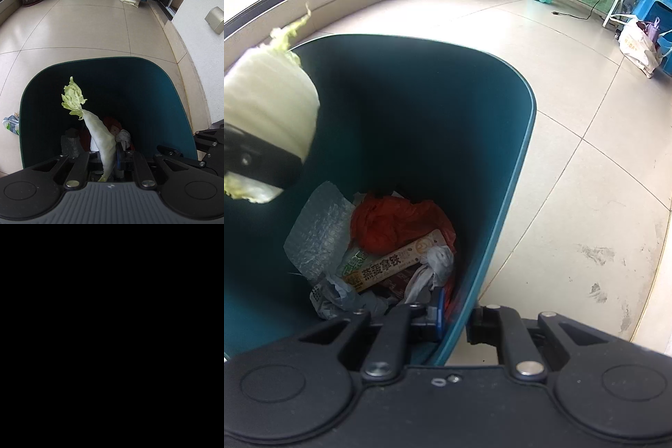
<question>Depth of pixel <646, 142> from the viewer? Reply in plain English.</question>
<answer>Roughly 49.4 centimeters from the viewpoint.</answer>
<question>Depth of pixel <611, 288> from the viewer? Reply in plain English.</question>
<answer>Roughly 34.3 centimeters from the viewpoint.</answer>
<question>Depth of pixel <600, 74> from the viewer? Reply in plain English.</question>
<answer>Roughly 61.2 centimeters from the viewpoint.</answer>
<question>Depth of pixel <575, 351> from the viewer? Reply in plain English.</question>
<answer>Roughly 6.0 centimeters from the viewpoint.</answer>
